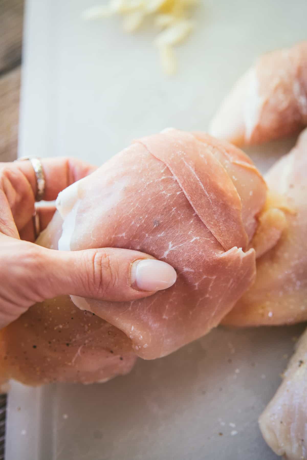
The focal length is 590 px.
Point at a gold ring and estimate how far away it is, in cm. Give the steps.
Location: (37, 175)
Edge pixels: (30, 157), (42, 199)
Span in pixels = √((42 − 30)² + (199 − 157)²) = 44 px
Real span ≈ 1.9 cm
Distance from the camera = focal length × real span / span in pixels = 590 × 1.9 / 44 = 25.5 cm
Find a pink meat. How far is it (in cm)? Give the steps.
Location: (167, 236)
Edge pixels: (149, 137), (187, 341)
Span in pixels = √((187 − 149)² + (341 − 137)²) = 208 px
Real span ≈ 7.9 cm
Distance from the camera = focal length × real span / span in pixels = 590 × 7.9 / 208 = 22.4 cm
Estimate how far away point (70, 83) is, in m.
0.349
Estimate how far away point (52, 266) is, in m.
0.198
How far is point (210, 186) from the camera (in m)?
0.225
